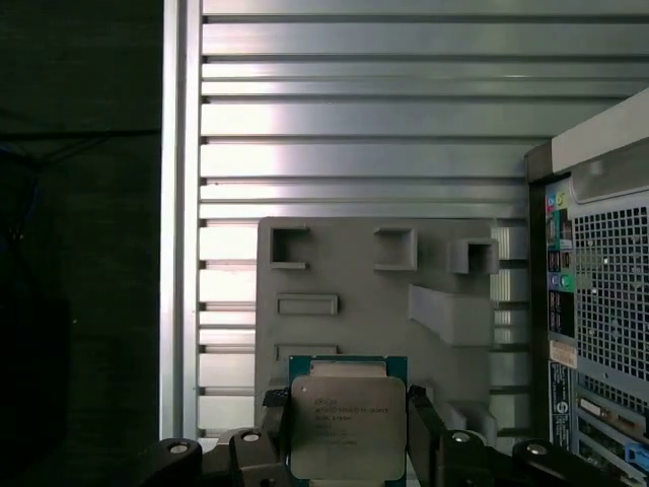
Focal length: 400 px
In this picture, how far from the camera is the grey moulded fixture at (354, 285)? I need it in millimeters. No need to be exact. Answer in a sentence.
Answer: From the viewpoint of this photo, the grey moulded fixture at (354, 285) is 375 mm away.
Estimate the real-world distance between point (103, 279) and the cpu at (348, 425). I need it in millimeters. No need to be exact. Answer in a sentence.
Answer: Point (103, 279) and the cpu at (348, 425) sit about 1272 mm from each other.
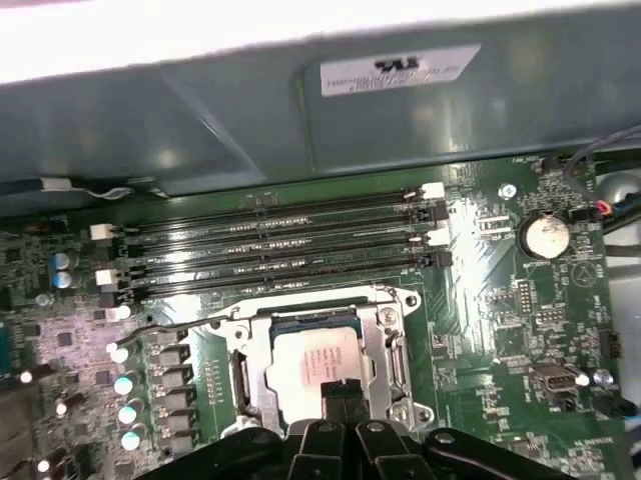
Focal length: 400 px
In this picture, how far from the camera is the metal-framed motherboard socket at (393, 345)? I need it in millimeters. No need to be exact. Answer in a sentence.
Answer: From the viewpoint of this photo, the metal-framed motherboard socket at (393, 345) is 184 mm away.
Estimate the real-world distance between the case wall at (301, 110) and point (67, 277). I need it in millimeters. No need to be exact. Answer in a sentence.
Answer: The case wall at (301, 110) and point (67, 277) sit about 151 mm from each other.
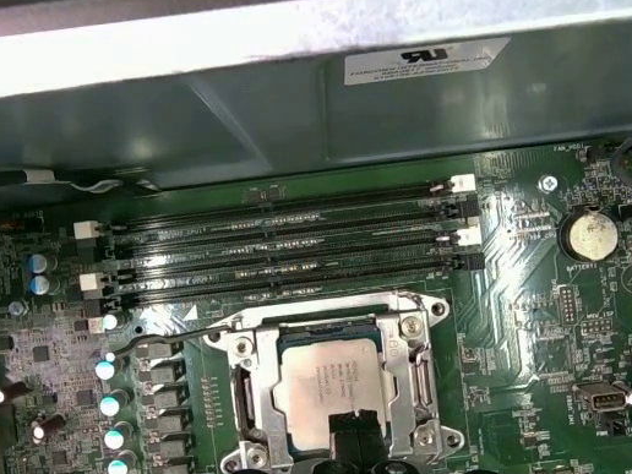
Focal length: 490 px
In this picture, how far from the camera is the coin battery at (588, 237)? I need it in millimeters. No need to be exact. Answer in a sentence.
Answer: From the viewpoint of this photo, the coin battery at (588, 237) is 195 mm away.
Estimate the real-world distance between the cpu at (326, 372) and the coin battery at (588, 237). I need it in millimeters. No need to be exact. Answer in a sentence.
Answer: The cpu at (326, 372) and the coin battery at (588, 237) sit about 120 mm from each other.
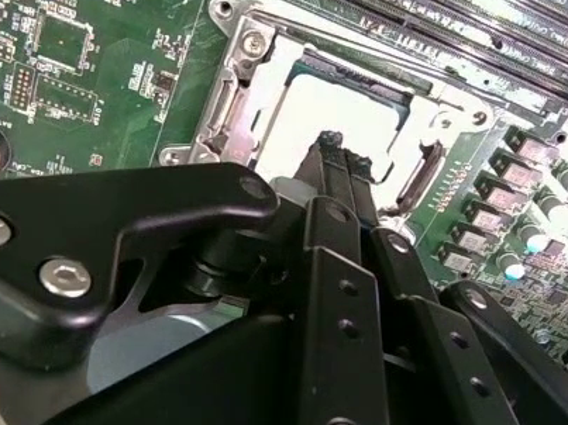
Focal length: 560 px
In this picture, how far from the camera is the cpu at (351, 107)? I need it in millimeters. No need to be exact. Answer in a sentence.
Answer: From the viewpoint of this photo, the cpu at (351, 107) is 184 mm away.
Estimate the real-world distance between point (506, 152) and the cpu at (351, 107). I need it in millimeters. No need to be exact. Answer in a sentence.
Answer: Point (506, 152) and the cpu at (351, 107) sit about 62 mm from each other.
